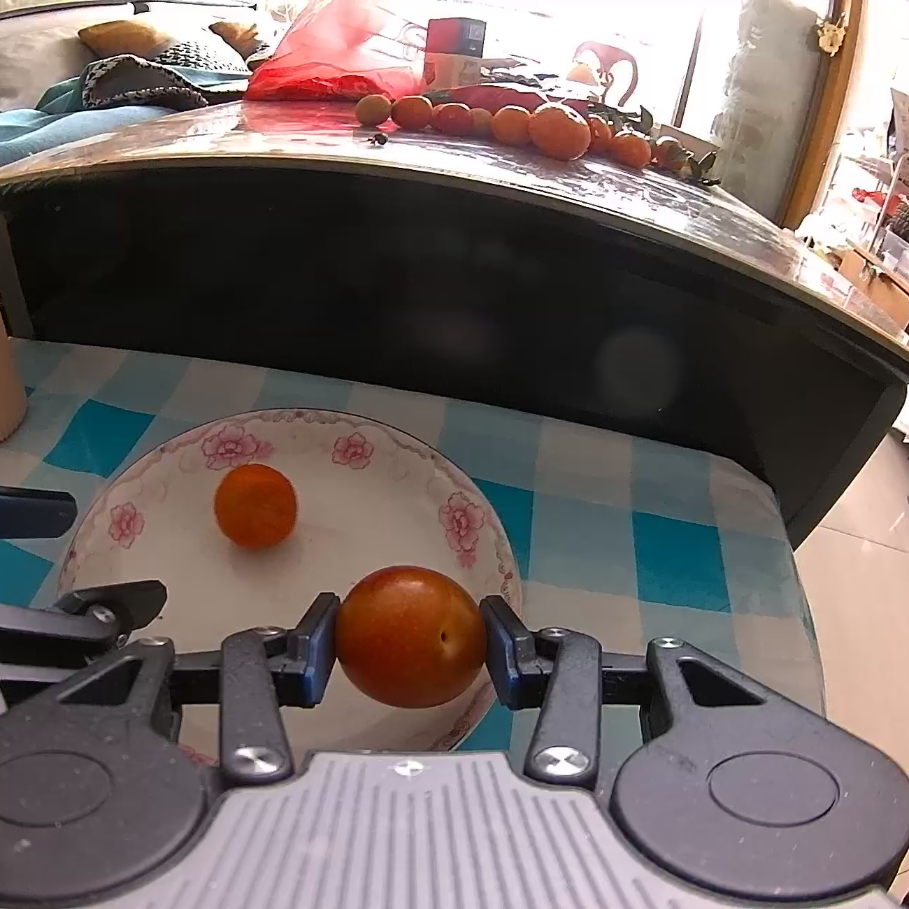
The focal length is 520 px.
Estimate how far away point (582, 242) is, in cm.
21.8
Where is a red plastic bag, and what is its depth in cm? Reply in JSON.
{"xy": [344, 48], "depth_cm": 48.1}
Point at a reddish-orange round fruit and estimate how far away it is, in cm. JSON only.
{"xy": [410, 635], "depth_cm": 11.7}
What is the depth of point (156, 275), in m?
0.278
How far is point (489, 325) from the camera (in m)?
0.268
